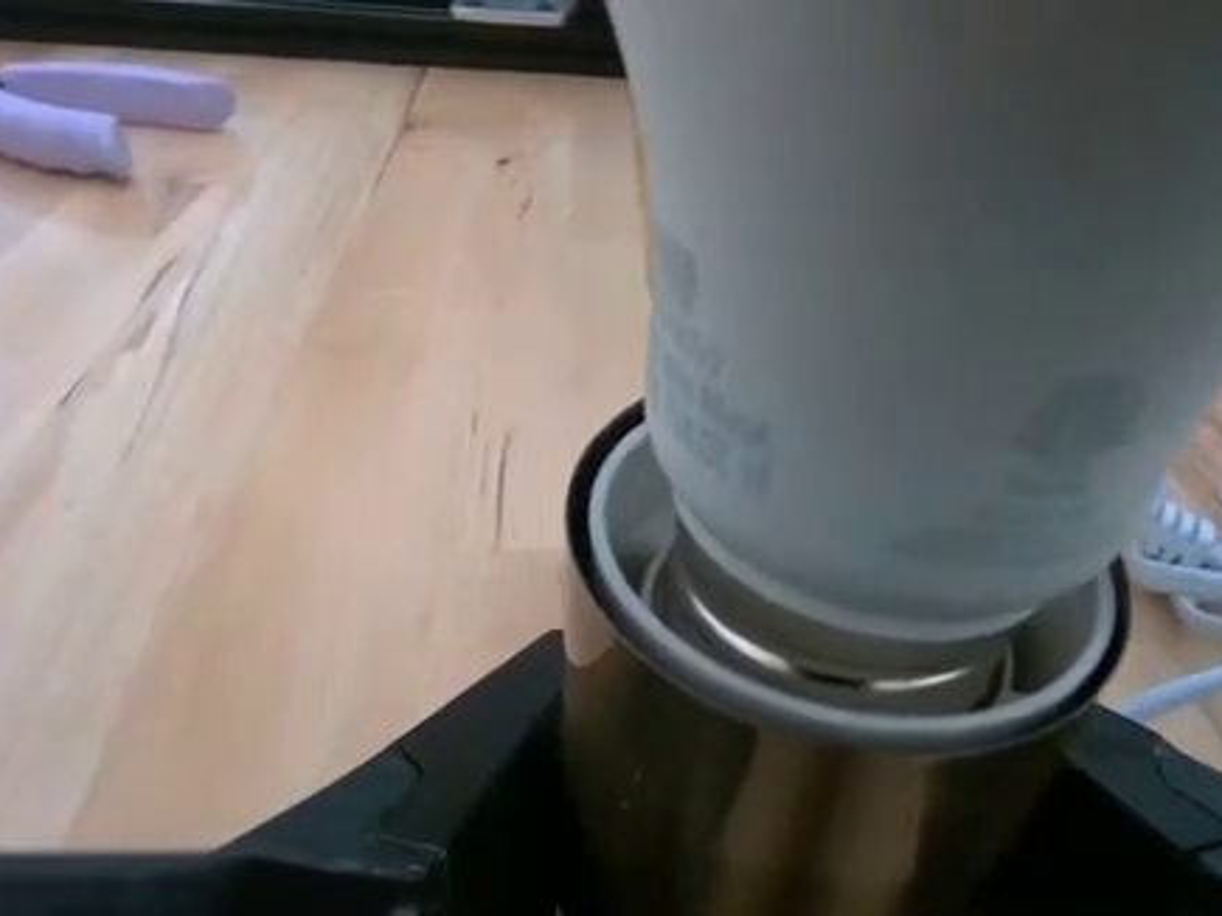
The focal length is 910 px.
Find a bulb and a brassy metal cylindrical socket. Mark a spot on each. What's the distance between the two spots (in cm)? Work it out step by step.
Bulb: pixel (1012, 200), depth ≈ 4.0 cm
Brassy metal cylindrical socket: pixel (813, 771), depth ≈ 6.2 cm
Offset in the image plane ≈ 3.2 cm
Depth offset = 6.2 − 4.0 = 2.2 cm
Distance = √(offset in the image plane² + depth offset²) = √(3.2² + 2.2²) = 3.9 cm
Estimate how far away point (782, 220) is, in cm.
4.6
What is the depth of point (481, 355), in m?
0.232
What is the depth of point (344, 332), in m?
0.234
